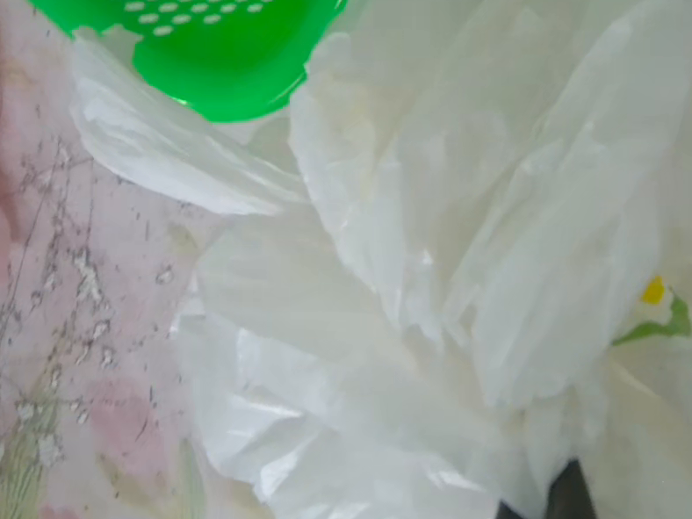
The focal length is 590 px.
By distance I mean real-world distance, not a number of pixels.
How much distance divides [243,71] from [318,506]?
0.488ft

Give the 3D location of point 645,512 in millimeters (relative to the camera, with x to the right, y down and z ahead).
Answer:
(46, 37, 89)

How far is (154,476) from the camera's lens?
19.52 inches

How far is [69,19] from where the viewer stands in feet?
0.820

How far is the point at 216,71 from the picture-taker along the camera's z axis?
0.234m

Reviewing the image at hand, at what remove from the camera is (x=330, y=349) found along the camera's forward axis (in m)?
0.117

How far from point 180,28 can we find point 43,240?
253mm

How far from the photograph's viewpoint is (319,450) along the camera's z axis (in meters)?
0.125

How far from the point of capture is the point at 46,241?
466mm

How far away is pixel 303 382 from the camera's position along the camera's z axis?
0.120 metres

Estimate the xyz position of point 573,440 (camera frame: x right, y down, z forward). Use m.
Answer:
(0.034, 0.026, 0.090)

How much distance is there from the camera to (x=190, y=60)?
243 millimetres

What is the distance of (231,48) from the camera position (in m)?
0.254

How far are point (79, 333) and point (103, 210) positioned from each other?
92 millimetres

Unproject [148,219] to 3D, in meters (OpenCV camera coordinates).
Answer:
(-0.113, -0.027, 0.416)
